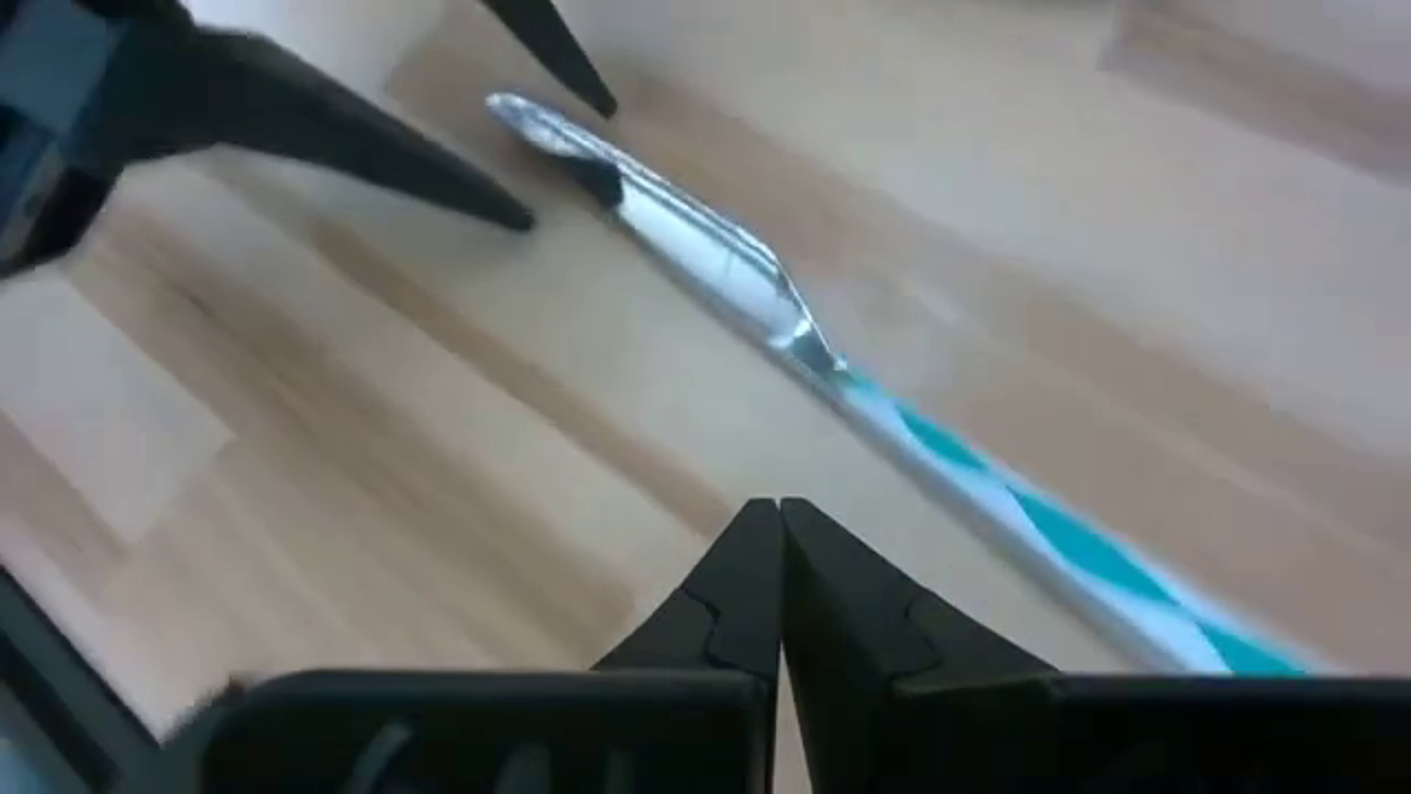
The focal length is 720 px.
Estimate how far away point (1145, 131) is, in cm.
15.2
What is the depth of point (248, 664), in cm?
15.0
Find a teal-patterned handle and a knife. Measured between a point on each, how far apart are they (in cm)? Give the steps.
Teal-patterned handle: pixel (1129, 594), depth ≈ 12.7 cm
Knife: pixel (1162, 620), depth ≈ 12.5 cm
Offset across the image ≈ 0.6 cm
Depth offset = 12.7 − 12.5 = 0.2 cm
Straight-line distance = √(offset across the image² + depth offset²) = √(0.6² + 0.2²) = 0.6 cm
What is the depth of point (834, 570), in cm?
7.9
